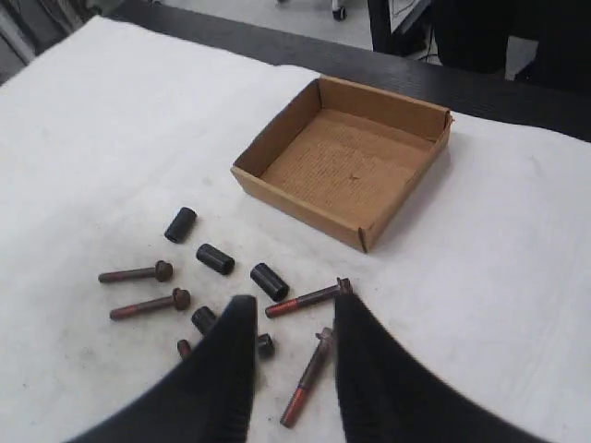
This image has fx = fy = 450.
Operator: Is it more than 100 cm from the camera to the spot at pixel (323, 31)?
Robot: Yes.
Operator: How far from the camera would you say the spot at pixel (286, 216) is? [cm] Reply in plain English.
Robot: From the lens, the spot at pixel (286, 216) is about 44.2 cm away.
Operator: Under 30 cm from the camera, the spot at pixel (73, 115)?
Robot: No.
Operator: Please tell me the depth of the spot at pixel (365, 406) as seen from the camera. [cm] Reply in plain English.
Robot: In camera coordinates, the spot at pixel (365, 406) has a depth of 8.2 cm.
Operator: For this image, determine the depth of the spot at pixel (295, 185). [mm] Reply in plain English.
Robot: From the viewpoint of this photo, the spot at pixel (295, 185) is 460 mm away.
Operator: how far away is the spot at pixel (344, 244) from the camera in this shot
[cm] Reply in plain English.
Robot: Along the camera's viewing axis, the spot at pixel (344, 244) is 40.7 cm out.
